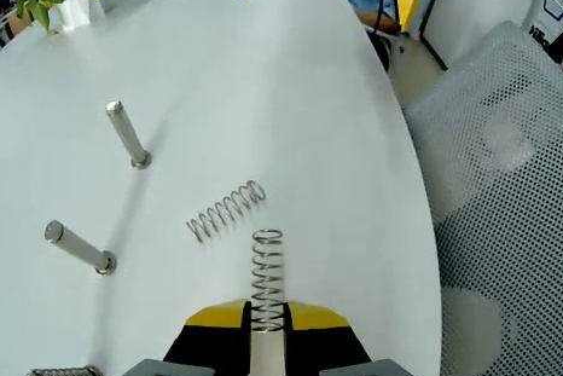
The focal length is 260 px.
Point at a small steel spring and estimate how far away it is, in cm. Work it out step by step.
Position in the image: (265, 260)
Edge pixels: (251, 281), (283, 281)
Size in pixels = 283 - 251 = 32 px
Actual size ≈ 1.8 cm
Depth = focal length * actual size / size in pixels = 260 * 1.8 / 32 = 14.6 cm
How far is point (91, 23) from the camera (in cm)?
36.5
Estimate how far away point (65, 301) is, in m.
0.124
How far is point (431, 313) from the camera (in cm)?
13.1
